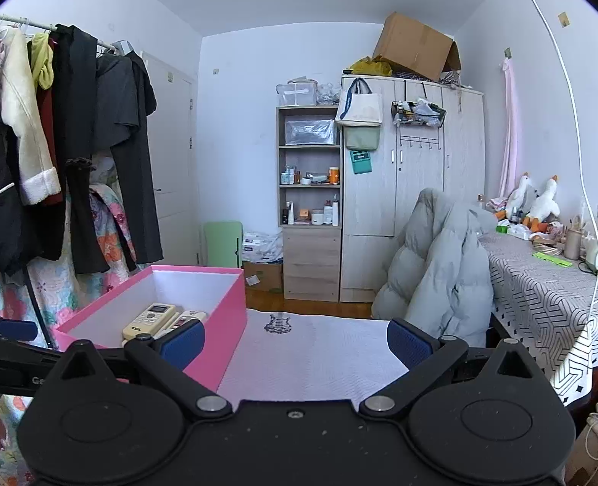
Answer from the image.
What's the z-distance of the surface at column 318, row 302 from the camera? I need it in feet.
The camera's distance to the surface at column 318, row 302 comes out to 7.4 feet.
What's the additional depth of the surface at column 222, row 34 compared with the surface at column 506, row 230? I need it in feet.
The additional distance from the camera to the surface at column 222, row 34, beyond the surface at column 506, row 230, is 3.1 feet.
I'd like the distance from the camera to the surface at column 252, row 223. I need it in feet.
Relative to the camera, the surface at column 252, row 223 sits at a depth of 8.3 feet.
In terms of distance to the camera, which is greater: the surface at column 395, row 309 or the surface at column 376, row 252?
Of the surface at column 395, row 309 and the surface at column 376, row 252, the more distant from the viewpoint is the surface at column 376, row 252.
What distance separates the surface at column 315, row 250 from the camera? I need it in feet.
The distance between the lens and the surface at column 315, row 250 is 7.2 feet.
